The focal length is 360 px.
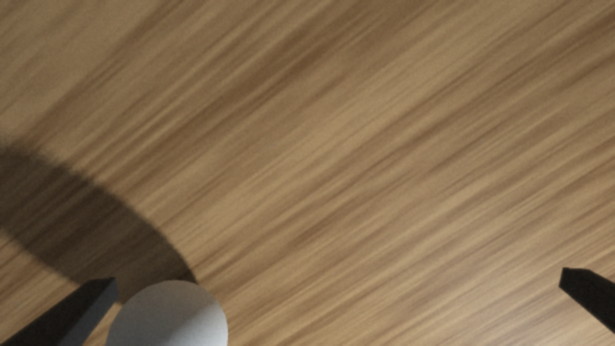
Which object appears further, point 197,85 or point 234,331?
point 234,331

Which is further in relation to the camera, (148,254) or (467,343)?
(467,343)

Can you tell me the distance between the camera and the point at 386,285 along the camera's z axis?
146mm

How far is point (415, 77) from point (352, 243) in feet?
0.21

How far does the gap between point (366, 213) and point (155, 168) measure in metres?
0.08

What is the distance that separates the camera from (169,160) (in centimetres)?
12.6

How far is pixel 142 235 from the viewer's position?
0.14m

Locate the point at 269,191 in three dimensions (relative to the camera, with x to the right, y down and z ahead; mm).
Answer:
(-14, 7, 131)

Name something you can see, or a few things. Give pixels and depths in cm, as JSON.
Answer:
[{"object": "ball", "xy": [170, 317], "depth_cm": 11.2}]

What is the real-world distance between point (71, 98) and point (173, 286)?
2.80 inches

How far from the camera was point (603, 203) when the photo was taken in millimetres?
138

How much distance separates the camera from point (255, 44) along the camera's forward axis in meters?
0.12

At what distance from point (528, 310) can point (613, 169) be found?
0.07 metres

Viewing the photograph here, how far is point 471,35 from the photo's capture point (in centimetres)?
11.6

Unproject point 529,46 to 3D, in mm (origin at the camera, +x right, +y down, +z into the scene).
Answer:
(73, -42, 118)

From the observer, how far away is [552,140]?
129mm

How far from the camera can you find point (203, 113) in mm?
121

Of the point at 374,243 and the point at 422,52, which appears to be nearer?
the point at 422,52
